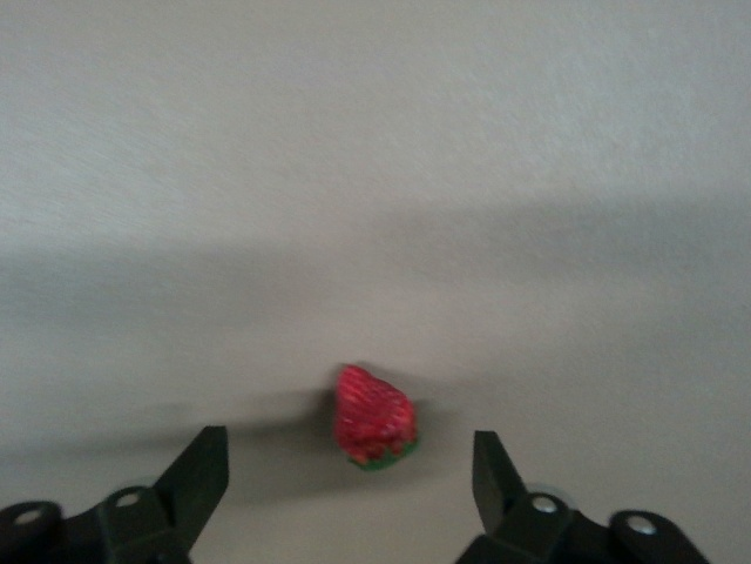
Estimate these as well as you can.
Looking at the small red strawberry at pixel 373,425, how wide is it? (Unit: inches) 1.1
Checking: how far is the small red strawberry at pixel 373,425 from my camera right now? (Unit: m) 0.162
